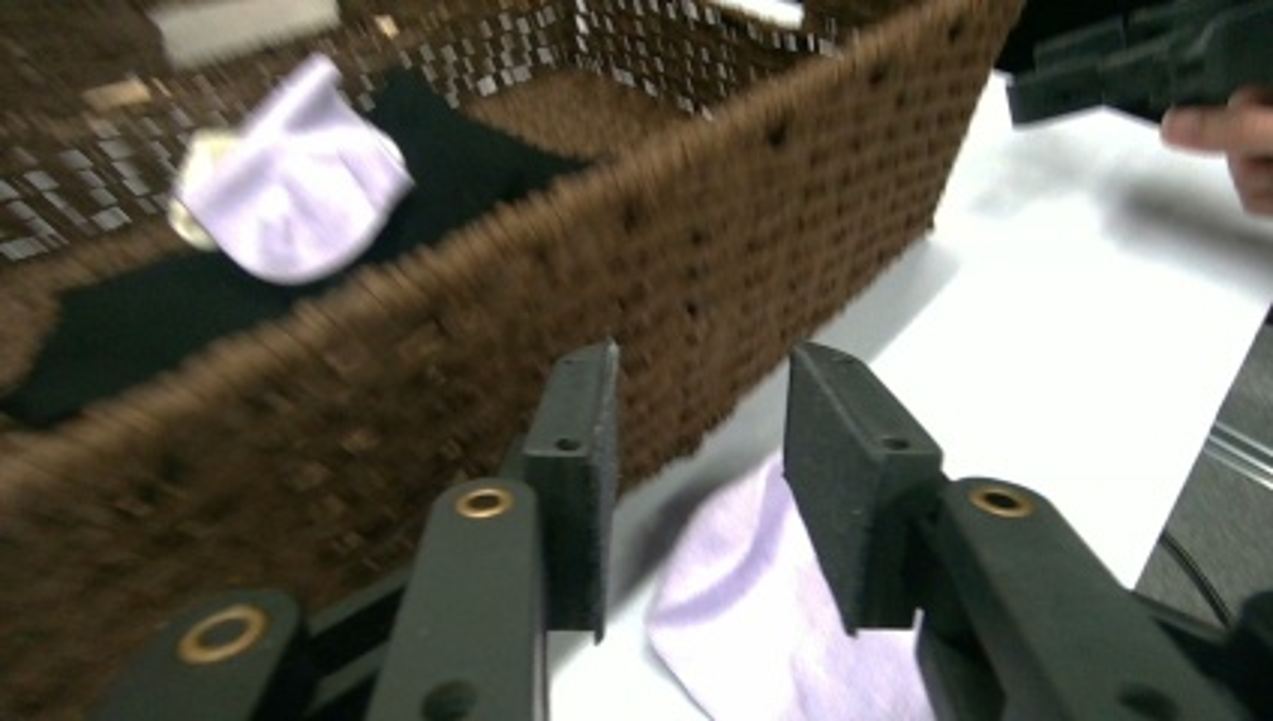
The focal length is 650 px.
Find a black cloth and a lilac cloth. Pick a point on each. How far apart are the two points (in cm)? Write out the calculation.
Black cloth: at (148, 316), depth ≈ 23.6 cm
Lilac cloth: at (292, 202), depth ≈ 25.0 cm
Difference in the image plane ≈ 6.4 cm
Depth difference = 25.0 - 23.6 = 1.4 cm
Straight-line distance = √(difference in the image plane² + depth difference²) = √(6.4² + 1.4²) = 6.6 cm
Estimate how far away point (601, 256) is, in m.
0.136
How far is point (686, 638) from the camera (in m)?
0.183
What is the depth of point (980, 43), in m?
0.234
